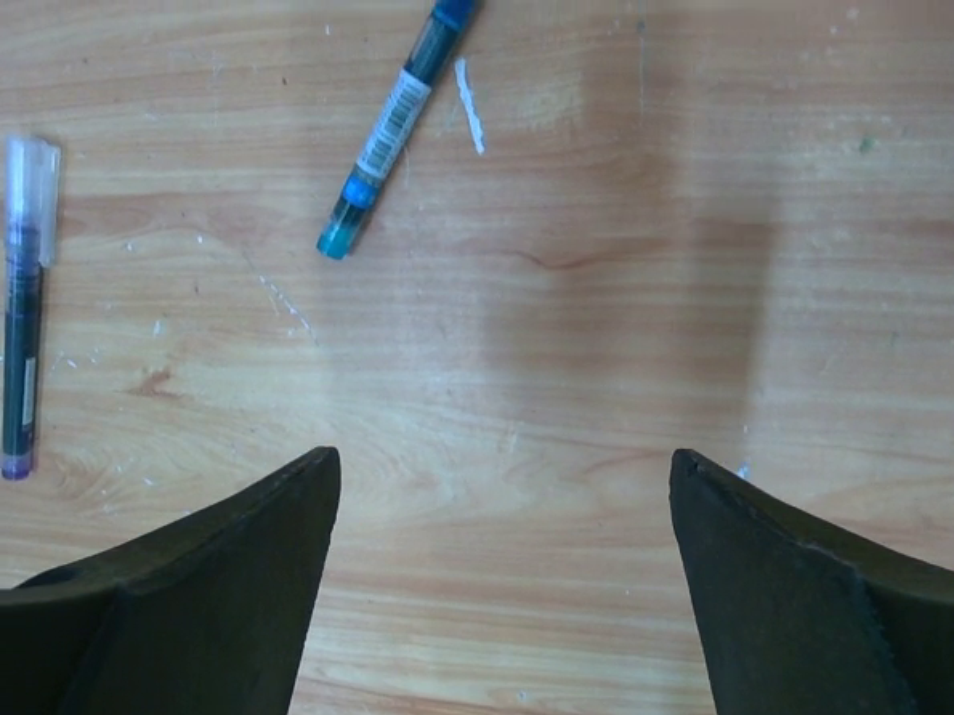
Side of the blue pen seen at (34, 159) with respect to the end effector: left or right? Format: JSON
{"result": "left"}
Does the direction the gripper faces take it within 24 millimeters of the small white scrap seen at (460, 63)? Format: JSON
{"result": false}
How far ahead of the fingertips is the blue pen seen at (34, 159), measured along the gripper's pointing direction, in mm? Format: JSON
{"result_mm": 111}
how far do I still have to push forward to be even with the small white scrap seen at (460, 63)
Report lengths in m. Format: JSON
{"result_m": 0.101}
